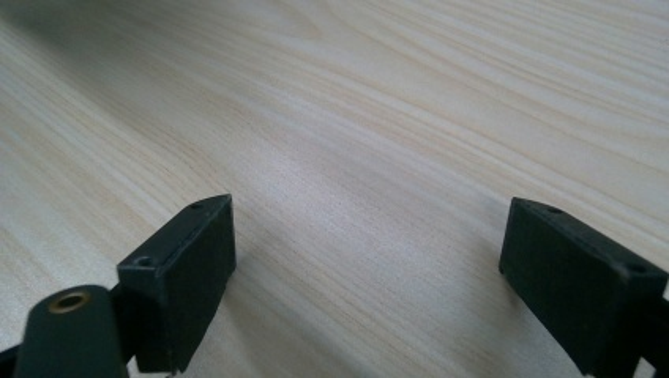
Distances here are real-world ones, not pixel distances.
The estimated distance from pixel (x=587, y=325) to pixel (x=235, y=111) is 123 millimetres.
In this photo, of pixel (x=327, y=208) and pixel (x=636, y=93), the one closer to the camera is pixel (x=327, y=208).
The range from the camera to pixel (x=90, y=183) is 117 millimetres.
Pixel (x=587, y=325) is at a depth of 62 millimetres.
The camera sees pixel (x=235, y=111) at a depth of 133 millimetres.
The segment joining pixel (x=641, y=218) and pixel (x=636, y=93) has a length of 59 millimetres.
